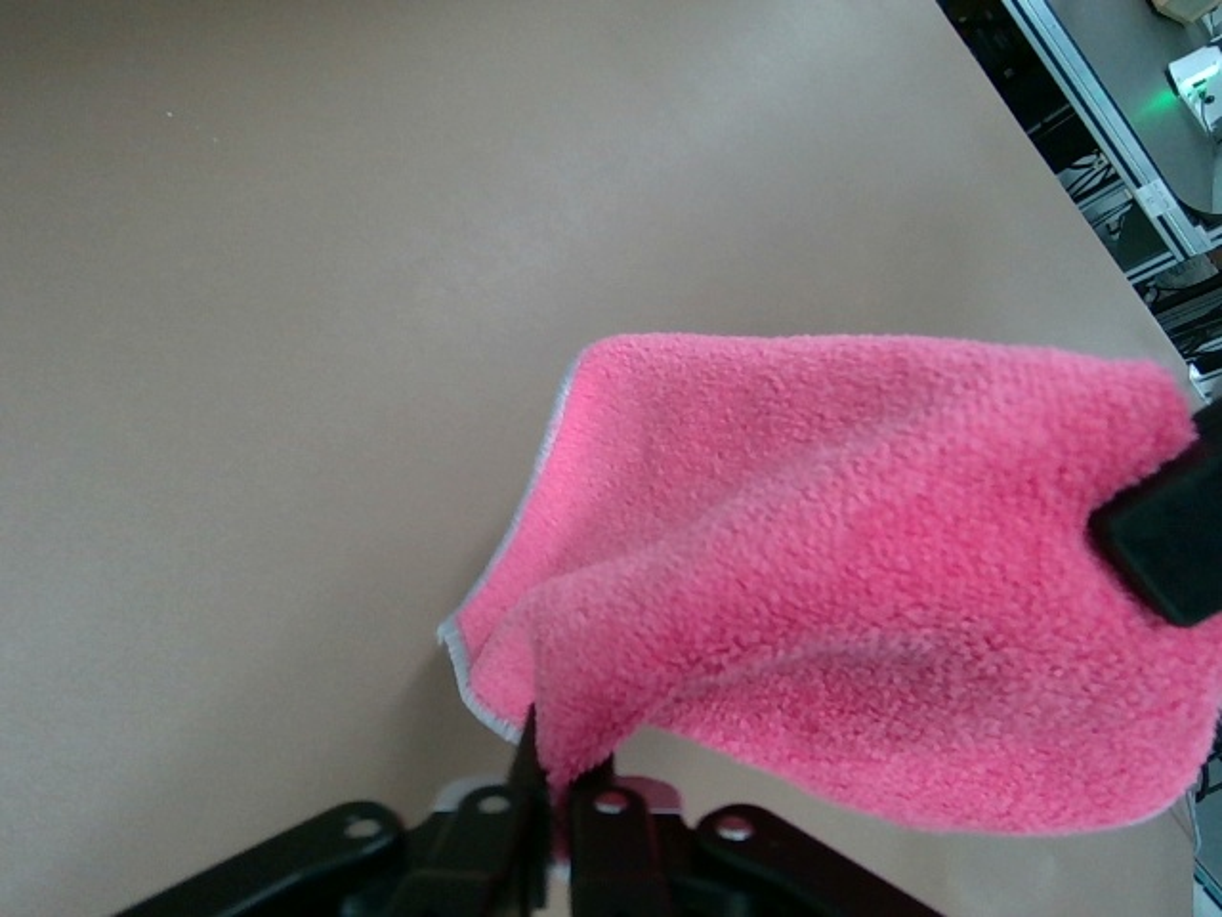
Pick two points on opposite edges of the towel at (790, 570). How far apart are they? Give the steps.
Physical size ≈ 12.5 cm
Edges: (503, 544), (1140, 602)
Size in pixels = √((1140 - 503)² + (602 - 544)²) = 640 px
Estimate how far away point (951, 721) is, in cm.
13.3
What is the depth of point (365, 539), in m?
0.381
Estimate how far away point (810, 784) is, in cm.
15.4
